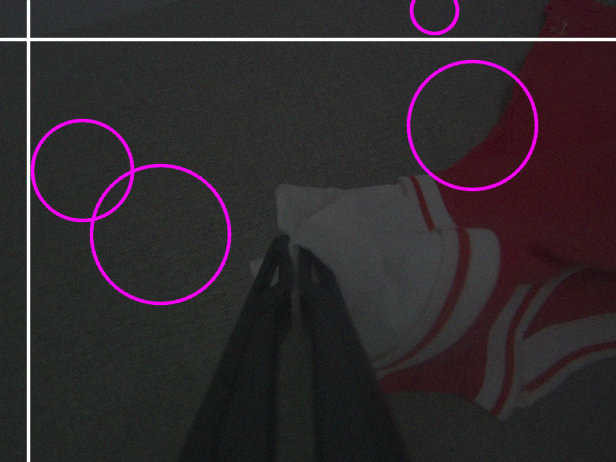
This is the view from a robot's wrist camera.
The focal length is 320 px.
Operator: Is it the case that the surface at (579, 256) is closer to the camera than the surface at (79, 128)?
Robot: Yes
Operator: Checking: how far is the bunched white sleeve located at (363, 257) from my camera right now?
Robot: Approximately 94 mm
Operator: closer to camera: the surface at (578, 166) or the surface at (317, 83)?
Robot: The surface at (578, 166)
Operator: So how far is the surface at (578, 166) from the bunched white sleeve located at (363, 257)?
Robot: Approximately 169 mm
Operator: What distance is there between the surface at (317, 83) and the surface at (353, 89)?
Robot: Approximately 26 mm
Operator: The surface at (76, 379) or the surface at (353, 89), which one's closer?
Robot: The surface at (76, 379)
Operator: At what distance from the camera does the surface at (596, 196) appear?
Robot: Approximately 168 mm
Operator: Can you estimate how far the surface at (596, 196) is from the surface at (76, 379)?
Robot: Approximately 280 mm
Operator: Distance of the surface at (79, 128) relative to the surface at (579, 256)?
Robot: Approximately 307 mm
